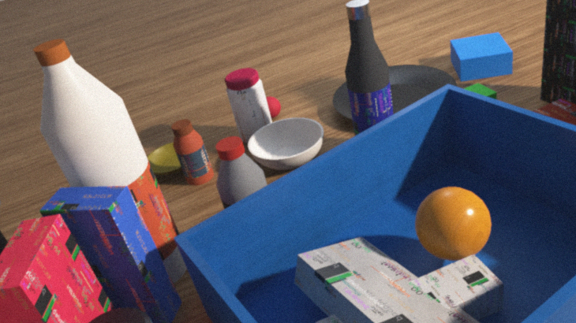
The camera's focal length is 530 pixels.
Q1. For this photo, is the bowl at pixel (286,142) or the point at (369,202) closer to the camera?
A1. The point at (369,202)

Q2. Estimate depth: the box at pixel (481,57). Roughly is fine.
A2. 90 cm

Q3. For my depth test, please say which of the point at (5,211) and the point at (188,263) is the farther object.
A3. The point at (5,211)

Q4. does the bottle at pixel (191,154) exceed 100 cm in distance from the camera
Return a boolean.
A4. False

Q5. Distance, the bottle at pixel (191,154) to the box at pixel (481,57)? Roughly is fine.
A5. 52 cm

Q6. What distance separates the point at (404,213) from the camera? Roughly is fine.
A6. 67 cm

Q7. Find the distance between the point at (459,274) and the camera. Roughly is fine.
A7. 52 cm

